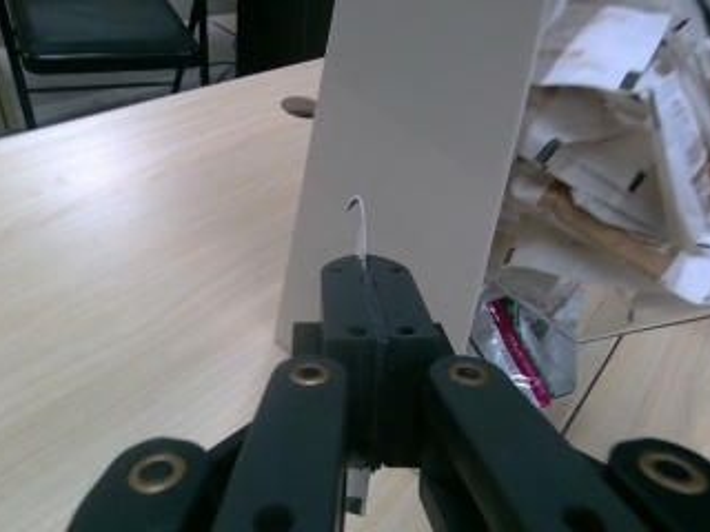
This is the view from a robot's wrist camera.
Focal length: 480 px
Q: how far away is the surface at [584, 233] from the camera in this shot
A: 164 millimetres
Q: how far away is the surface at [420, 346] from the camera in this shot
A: 81 millimetres
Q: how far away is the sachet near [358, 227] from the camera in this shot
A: 211 millimetres
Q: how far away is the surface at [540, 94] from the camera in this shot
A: 151 millimetres
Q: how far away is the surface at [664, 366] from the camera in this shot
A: 379 millimetres
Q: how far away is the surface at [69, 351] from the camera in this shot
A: 263 millimetres
